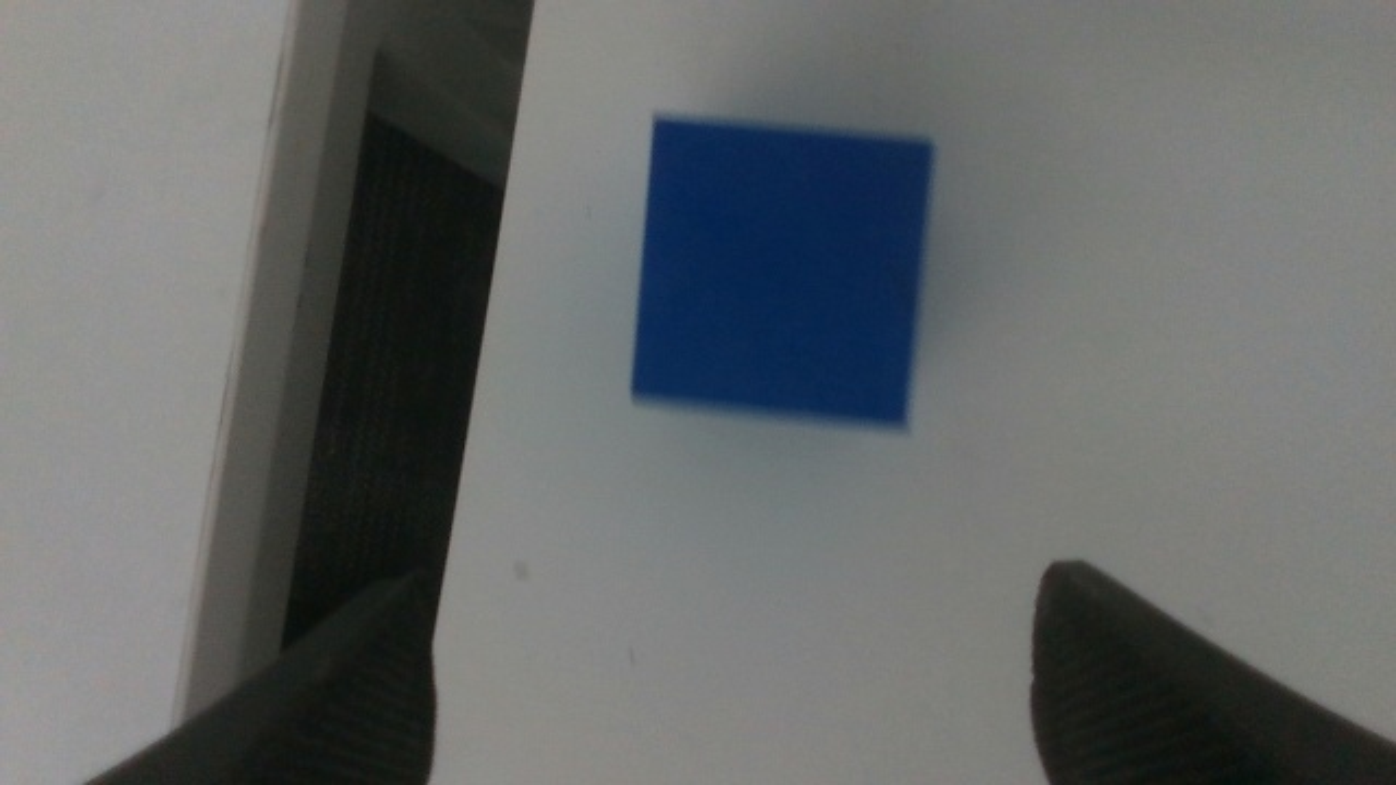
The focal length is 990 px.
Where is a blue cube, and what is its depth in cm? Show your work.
Location: (781, 267)
Opposite edges: (641, 257), (919, 285)
Size in the image = √((919 − 641)² + (285 − 257)²) = 279 px
Real size ≈ 5.3 cm
Distance from the camera = focal length × real size ÷ size in the image = 990 × 5.3 ÷ 279 = 18.8 cm
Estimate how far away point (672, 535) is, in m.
0.23
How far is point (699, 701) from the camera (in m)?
0.23
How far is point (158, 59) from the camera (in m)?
0.23
